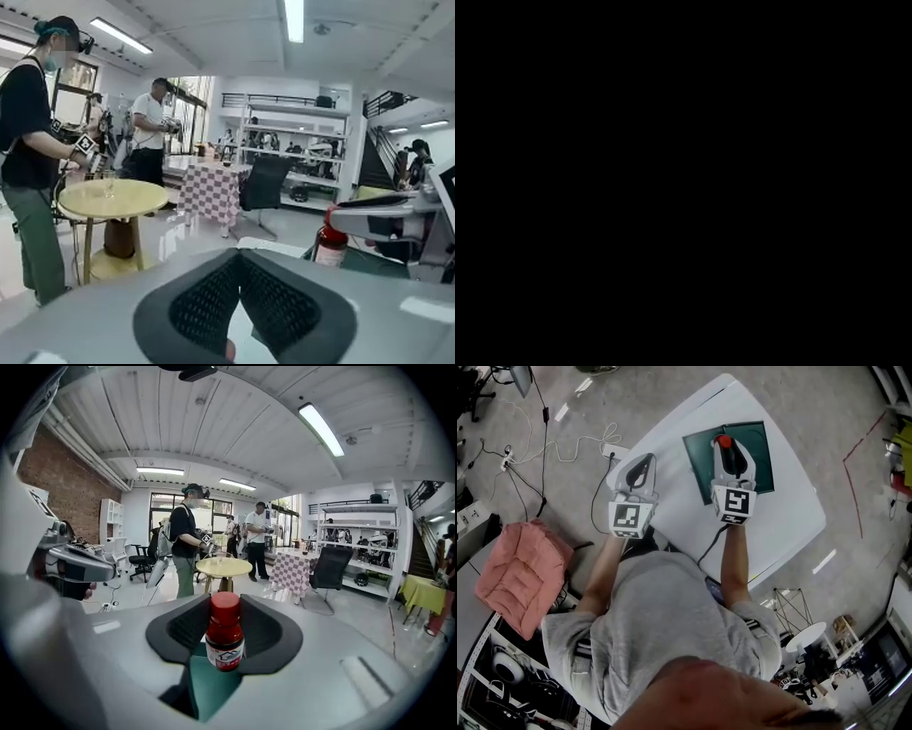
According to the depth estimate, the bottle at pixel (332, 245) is 0.7 ft from the camera.
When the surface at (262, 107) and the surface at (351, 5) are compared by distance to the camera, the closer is the surface at (351, 5).
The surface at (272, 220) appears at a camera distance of 9.0 ft.
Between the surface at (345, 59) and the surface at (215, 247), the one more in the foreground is the surface at (215, 247).
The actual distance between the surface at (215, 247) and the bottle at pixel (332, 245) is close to 6.0 ft.
